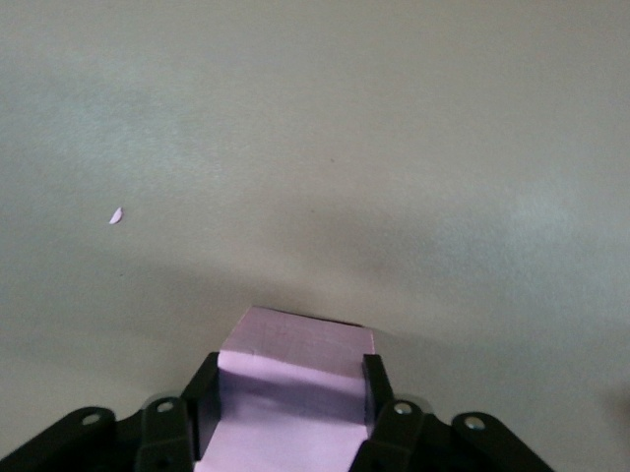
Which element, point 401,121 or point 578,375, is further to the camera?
point 578,375

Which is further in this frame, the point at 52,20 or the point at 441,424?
the point at 52,20

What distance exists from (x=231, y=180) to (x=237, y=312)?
68mm

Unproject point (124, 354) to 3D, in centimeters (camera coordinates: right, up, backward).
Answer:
(-10.2, -6.0, -19.9)

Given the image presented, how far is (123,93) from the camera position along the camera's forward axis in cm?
18.3

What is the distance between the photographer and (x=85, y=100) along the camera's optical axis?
18.3 cm

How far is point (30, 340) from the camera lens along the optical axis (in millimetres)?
196

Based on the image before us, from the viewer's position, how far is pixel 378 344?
0.203 m

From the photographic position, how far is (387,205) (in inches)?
7.64

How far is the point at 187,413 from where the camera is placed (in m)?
0.116

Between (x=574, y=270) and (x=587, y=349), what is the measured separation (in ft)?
0.150

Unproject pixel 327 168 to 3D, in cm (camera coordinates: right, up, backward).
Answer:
(0.5, 3.6, -19.1)

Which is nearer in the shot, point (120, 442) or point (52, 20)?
point (120, 442)

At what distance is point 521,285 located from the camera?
0.202 metres

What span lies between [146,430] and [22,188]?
0.499 feet

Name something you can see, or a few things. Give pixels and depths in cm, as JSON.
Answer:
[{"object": "pink block", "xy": [293, 384], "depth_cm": 13.8}]

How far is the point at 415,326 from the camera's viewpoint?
203mm

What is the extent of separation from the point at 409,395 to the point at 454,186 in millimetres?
115
